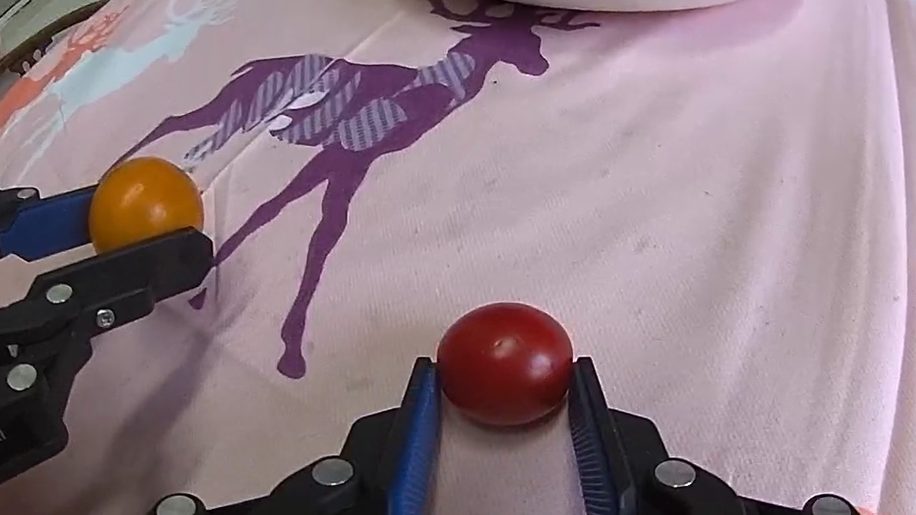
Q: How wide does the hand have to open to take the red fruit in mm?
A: 31 millimetres
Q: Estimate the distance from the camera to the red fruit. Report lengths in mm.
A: 111 millimetres
